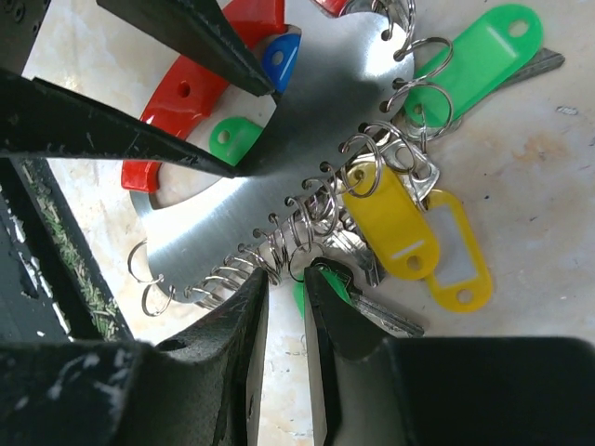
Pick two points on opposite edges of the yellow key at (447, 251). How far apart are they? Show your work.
Physical size ≈ 4.5 cm
Opposite edges: (427, 200), (471, 310)
Apparent size = √((471 − 427)² + (310 − 200)²) = 118 px
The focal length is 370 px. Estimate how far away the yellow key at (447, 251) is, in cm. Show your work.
Distance = focal length × physical size ÷ apparent size = 370 × 4.5 ÷ 118 = 14.1 cm
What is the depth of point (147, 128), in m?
0.105
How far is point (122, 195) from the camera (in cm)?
18.8
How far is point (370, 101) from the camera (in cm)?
13.2
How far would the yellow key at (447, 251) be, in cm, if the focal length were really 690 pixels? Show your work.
Distance = focal length × physical size ÷ apparent size = 690 × 4.5 ÷ 118 = 26.3 cm
